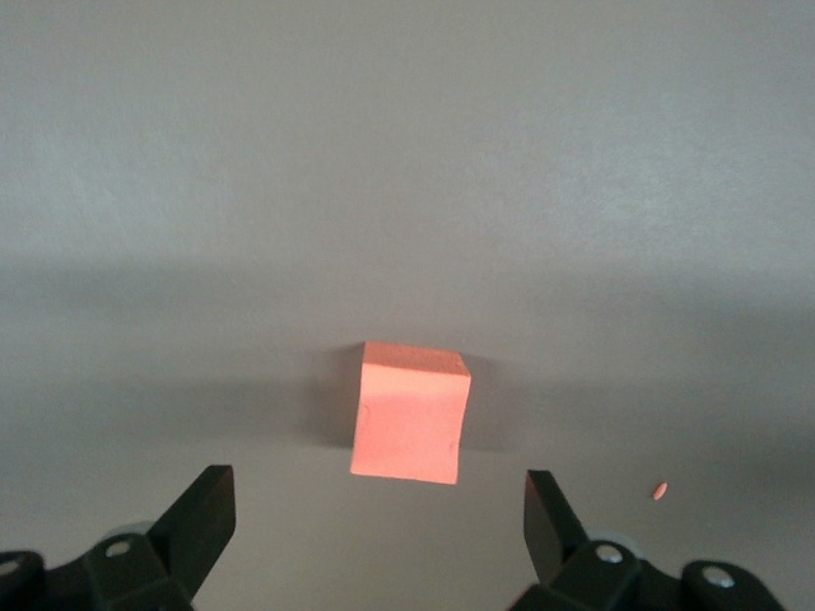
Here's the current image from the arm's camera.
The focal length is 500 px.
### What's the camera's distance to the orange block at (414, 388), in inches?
Around 10.3 in.

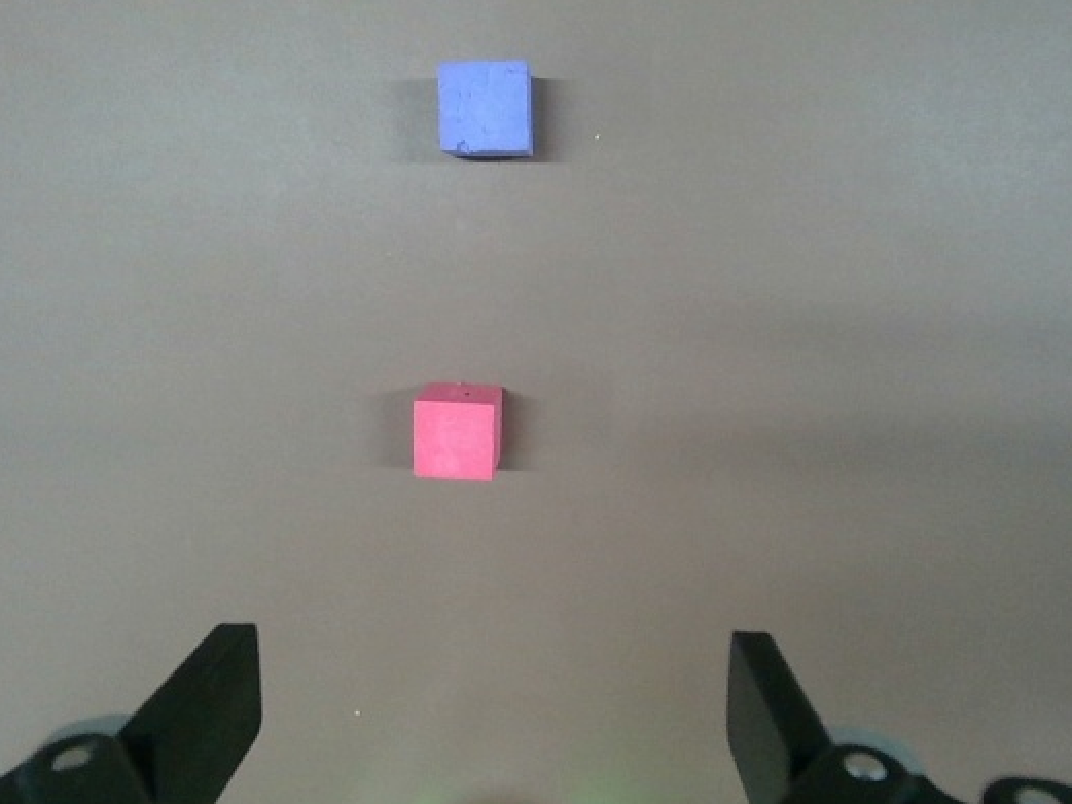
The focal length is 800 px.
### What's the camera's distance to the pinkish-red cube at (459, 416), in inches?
Around 22.9 in.

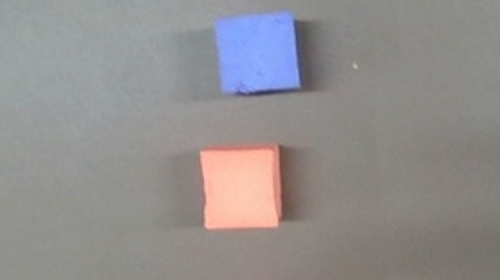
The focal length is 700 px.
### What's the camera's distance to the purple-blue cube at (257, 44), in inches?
Around 21.5 in.

